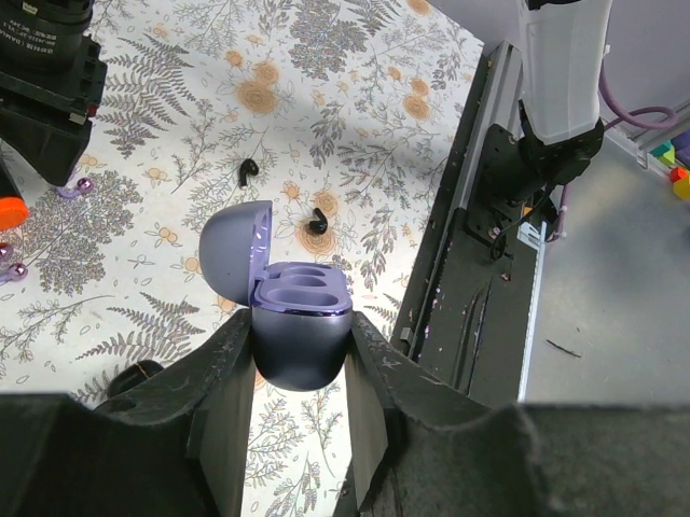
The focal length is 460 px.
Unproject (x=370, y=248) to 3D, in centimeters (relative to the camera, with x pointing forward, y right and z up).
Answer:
(48.7, 2.5, 1.1)

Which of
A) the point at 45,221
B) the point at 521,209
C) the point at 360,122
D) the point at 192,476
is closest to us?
the point at 192,476

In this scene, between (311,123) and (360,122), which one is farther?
(360,122)

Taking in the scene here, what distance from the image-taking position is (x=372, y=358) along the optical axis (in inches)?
4.03

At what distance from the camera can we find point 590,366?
1.827 ft

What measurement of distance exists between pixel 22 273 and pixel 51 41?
0.17 m

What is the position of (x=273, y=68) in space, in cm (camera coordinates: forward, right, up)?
(53.0, -8.4, 21.9)

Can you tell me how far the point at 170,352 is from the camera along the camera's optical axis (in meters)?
0.35

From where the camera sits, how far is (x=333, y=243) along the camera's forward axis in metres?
0.47

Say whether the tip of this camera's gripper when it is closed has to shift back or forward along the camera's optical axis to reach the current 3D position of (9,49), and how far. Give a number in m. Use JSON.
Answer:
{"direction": "forward", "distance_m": 0.105}

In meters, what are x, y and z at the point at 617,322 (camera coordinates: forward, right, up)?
(0.610, 0.342, -0.081)

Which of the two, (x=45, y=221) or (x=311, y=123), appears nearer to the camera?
(x=45, y=221)

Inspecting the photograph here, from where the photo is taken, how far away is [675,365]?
62.8cm

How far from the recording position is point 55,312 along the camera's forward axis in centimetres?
32.8

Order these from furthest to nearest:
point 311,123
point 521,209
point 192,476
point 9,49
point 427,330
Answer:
point 521,209 > point 311,123 > point 427,330 > point 9,49 > point 192,476

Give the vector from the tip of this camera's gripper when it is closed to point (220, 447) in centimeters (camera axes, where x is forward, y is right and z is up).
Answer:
(-6.0, -1.0, -1.7)

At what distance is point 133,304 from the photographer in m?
0.36

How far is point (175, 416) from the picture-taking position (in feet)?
0.20

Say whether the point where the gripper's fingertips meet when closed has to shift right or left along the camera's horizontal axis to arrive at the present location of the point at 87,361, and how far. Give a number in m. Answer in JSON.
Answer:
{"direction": "left", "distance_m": 0.175}

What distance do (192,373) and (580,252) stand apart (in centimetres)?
64.4

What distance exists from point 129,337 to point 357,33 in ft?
1.61

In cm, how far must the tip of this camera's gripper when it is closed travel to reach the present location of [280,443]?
25.6

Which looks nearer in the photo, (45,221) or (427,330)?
(45,221)

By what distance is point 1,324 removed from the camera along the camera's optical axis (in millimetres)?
309

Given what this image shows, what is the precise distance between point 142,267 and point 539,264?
460 millimetres

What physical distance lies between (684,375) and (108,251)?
2.292ft

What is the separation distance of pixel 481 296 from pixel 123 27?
475mm
